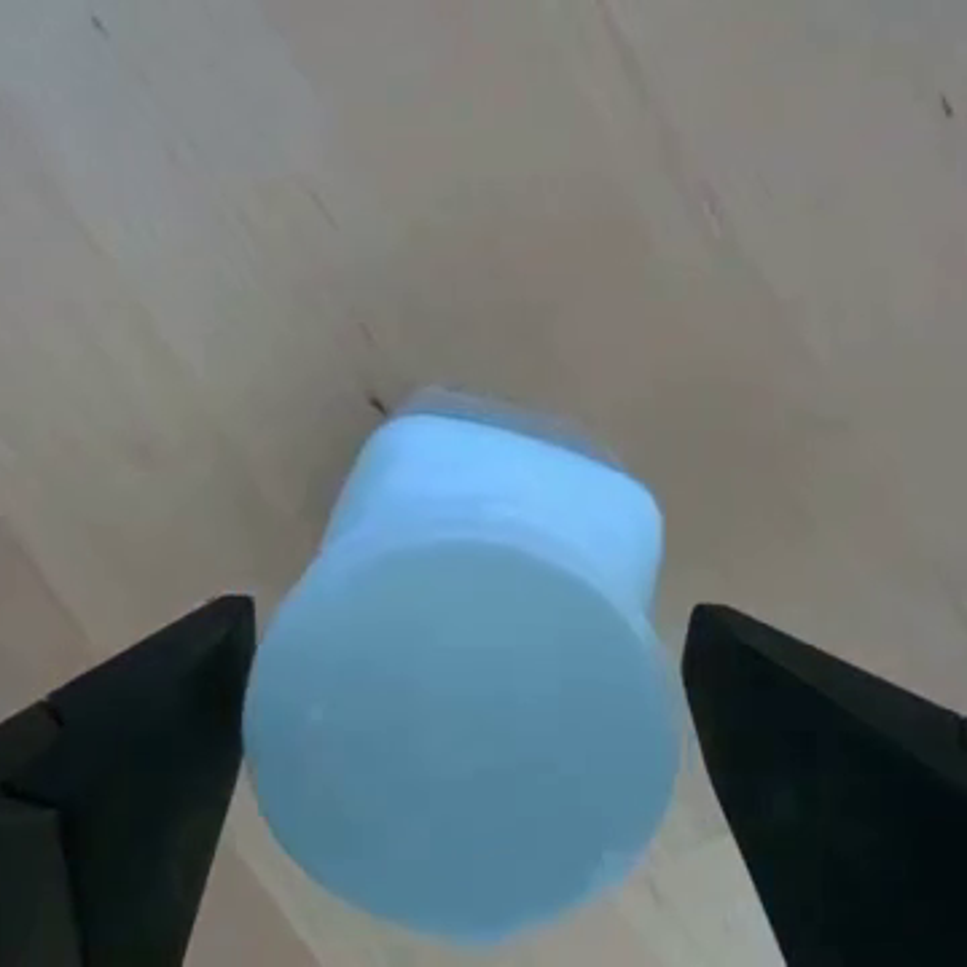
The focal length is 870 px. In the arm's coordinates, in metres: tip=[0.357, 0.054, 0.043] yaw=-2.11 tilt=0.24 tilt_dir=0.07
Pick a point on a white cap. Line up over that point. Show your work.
White cap: at (463, 705)
Going straight down, the gripper lands at: (475, 642)
Gap right in the picture ≈ 0.000 m
Gap up in the picture ≈ 0.006 m, after correcting for the viewing angle (in raw pixels, the point is below the landing spot)
Picture right, in the arm's axes = (cos(yaw), sin(yaw)) = (cos(-2.11), sin(-2.11)) = (-0.513, -0.858)
Picture up, in the arm's axes = (-sin(yaw), cos(yaw)) = (0.858, -0.513)
Move = gap right · picture right + gap up · picture up = 0.000 · (-0.513, -0.858) + 0.006 · (0.858, -0.513) = (0.005, -0.003) m
Goal = tip + move = (0.357, 0.054) + (0.005, -0.003) = (0.362, 0.051) m
Length of the move = √(0.005² + (-0.003)²) = 0.006 m
Lined up already (within 0.02 m)? 0.006 < 0.02, so yes
